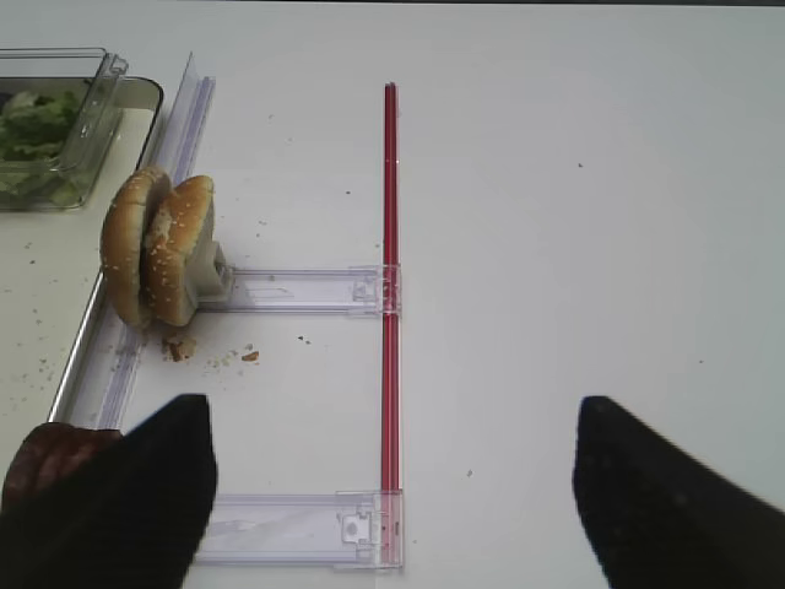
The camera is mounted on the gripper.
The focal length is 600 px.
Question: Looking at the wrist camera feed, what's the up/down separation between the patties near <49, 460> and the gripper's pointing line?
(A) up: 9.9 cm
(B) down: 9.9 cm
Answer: (B)

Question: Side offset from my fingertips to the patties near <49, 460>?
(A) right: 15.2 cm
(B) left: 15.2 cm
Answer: (B)

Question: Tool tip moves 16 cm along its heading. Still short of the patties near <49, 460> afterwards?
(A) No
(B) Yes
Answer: (A)

